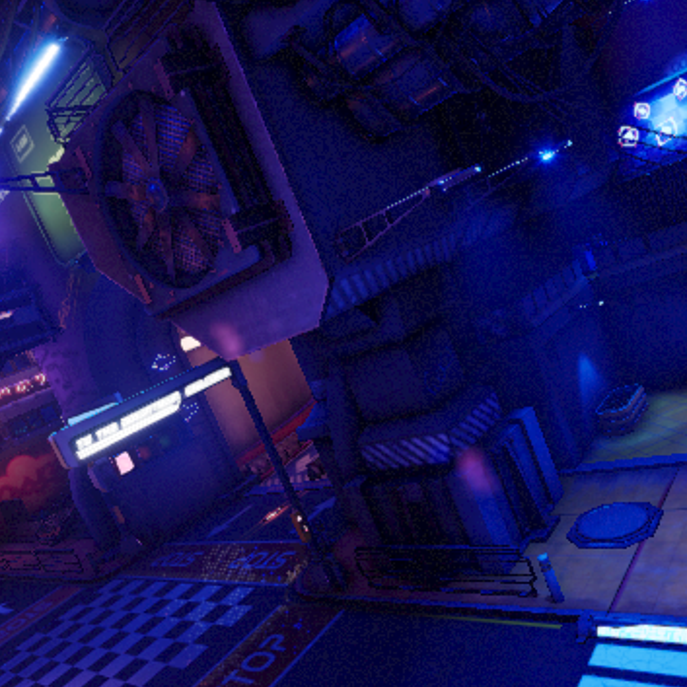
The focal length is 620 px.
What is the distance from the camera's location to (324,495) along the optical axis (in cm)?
2608

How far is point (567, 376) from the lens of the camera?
764 inches

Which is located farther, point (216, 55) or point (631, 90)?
point (631, 90)

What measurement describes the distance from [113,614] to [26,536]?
81.3 ft

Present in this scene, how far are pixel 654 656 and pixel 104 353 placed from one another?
2566 centimetres

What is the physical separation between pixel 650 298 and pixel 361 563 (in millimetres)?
13250

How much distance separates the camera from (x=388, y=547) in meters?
15.4

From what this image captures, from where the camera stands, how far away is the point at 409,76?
12493 mm

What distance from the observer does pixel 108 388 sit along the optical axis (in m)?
29.3

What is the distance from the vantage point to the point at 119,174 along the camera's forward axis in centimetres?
1378

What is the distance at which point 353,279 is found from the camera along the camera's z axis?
12769mm

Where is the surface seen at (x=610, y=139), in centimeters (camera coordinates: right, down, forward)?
(1081, -815, 2630)

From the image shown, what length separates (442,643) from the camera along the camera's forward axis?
1307 cm

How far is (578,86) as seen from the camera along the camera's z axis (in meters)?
24.8

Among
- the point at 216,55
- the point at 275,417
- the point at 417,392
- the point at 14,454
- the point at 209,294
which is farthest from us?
the point at 14,454

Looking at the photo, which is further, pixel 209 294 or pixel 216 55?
pixel 209 294

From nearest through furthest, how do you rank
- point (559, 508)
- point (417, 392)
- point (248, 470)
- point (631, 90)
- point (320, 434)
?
point (417, 392), point (559, 508), point (320, 434), point (631, 90), point (248, 470)

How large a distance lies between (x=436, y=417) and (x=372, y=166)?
597 cm

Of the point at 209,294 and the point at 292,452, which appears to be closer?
the point at 209,294

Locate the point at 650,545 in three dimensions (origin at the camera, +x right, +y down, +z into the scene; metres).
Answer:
(6.67, 4.44, 13.28)

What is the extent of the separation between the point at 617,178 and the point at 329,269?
1992 cm

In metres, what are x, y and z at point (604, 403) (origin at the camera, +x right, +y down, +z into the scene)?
(8.47, 2.05, 20.27)

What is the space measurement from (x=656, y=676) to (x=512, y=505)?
560 cm
